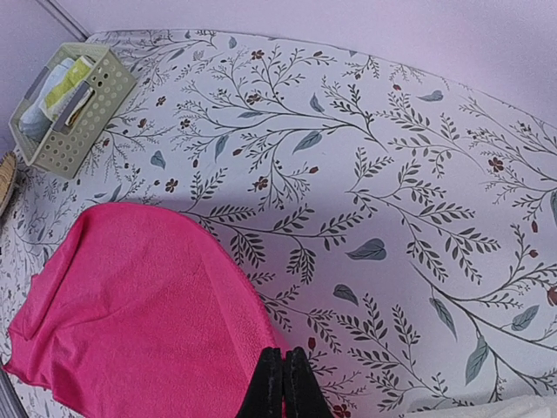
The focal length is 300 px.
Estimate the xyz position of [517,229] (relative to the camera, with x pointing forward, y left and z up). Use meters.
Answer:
(0.194, -0.200, -0.019)

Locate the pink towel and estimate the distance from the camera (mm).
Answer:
(139, 313), 274 mm

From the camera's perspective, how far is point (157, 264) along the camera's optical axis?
0.285 meters

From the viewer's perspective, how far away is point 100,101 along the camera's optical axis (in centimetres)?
36.6

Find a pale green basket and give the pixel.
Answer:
(65, 104)

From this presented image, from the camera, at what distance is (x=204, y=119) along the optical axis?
1.085ft

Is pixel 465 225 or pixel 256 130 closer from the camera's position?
pixel 465 225

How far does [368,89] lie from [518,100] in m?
0.160

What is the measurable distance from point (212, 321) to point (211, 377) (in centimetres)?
5.2

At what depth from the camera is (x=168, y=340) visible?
10.02 inches

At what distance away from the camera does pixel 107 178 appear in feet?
1.170

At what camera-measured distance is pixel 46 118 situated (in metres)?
0.446

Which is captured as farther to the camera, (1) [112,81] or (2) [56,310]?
(1) [112,81]

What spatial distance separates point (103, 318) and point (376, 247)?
0.998ft

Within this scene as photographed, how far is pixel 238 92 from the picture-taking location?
1.077 feet

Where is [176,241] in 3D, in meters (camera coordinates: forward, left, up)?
(0.284, 0.104, -0.034)

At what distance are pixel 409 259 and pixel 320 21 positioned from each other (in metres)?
0.263

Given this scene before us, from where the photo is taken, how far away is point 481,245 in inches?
7.94

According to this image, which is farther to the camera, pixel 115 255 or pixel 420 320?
pixel 115 255
